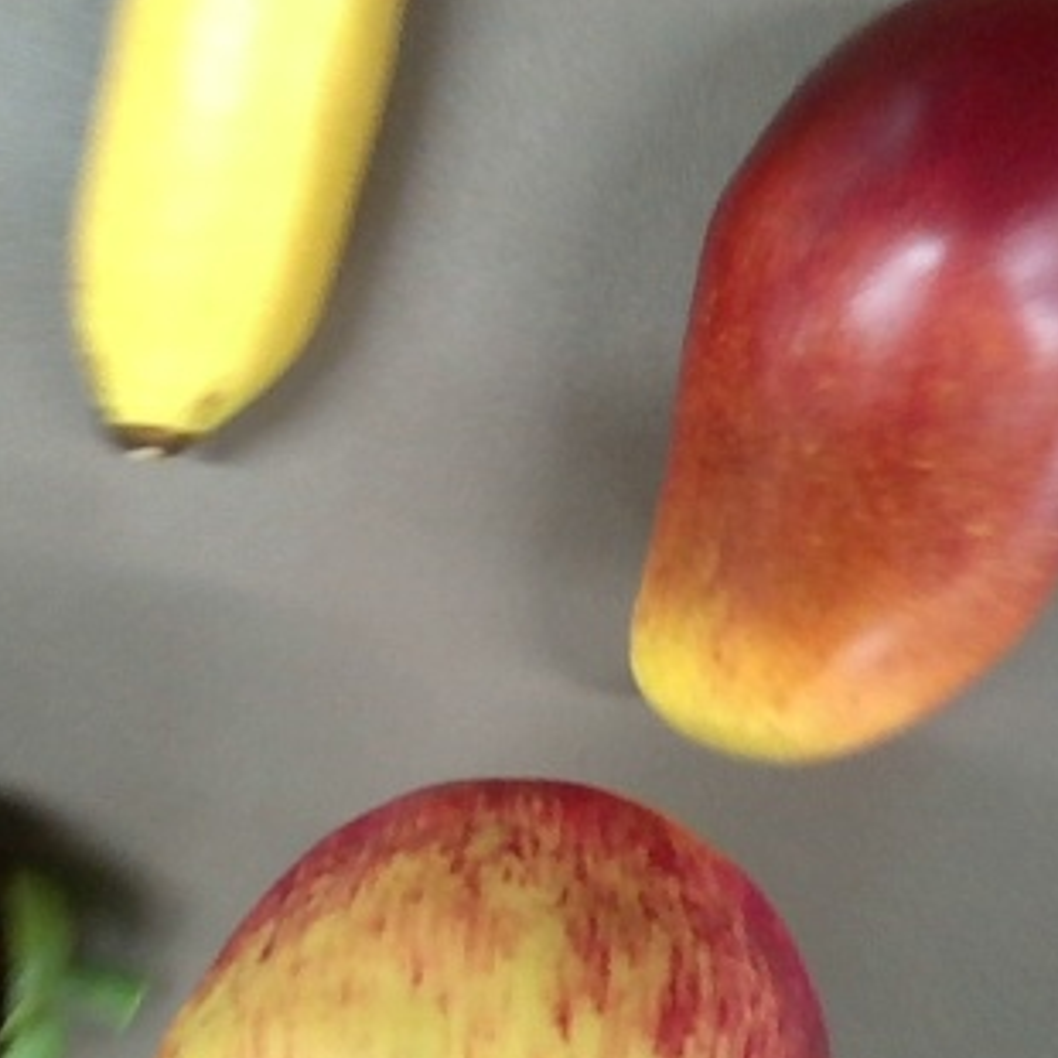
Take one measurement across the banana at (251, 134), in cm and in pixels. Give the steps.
Real span ≈ 3.9 cm
Opposite edges: (92, 106), (368, 155)
Span in pixels = sqrt((368 - 92)^2 + (155 - 106)^2) = 280 px
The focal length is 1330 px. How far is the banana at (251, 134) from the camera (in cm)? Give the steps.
Distance from the camera = focal length * real span / span in pixels = 1330 * 3.9 / 280 = 18.5 cm
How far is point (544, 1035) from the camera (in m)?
0.109
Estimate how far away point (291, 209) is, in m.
0.192
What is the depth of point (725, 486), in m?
0.189
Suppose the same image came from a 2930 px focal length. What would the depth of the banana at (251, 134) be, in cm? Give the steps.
Distance from the camera = focal length * real span / span in pixels = 2930 * 3.9 / 280 = 40.8 cm
